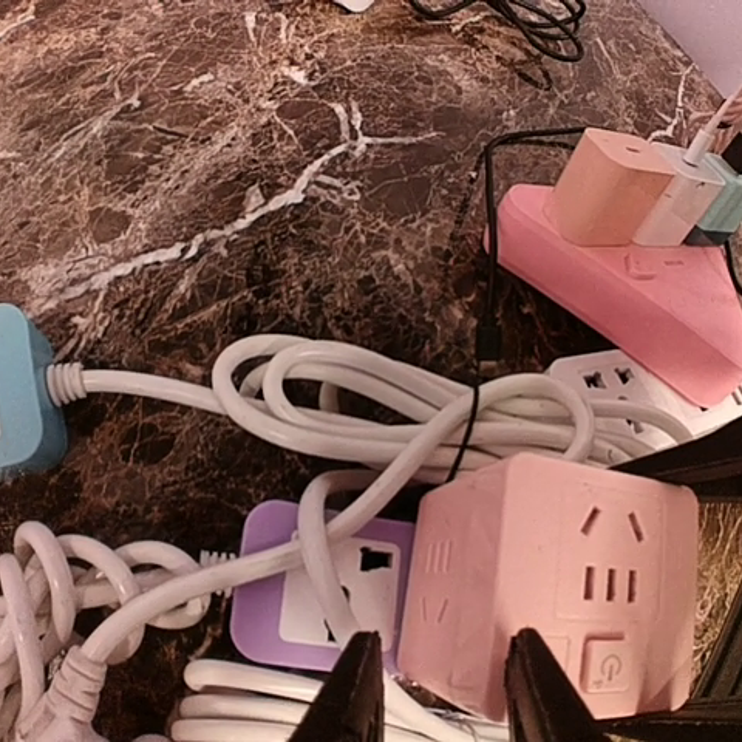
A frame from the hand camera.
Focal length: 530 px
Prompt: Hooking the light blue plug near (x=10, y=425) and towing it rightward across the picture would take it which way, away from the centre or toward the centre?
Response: toward the centre

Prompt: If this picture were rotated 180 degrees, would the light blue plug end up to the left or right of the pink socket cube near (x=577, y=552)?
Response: right

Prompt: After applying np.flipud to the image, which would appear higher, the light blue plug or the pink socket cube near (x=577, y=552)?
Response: the pink socket cube

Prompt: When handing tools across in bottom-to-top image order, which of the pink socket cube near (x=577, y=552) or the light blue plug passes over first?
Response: the pink socket cube

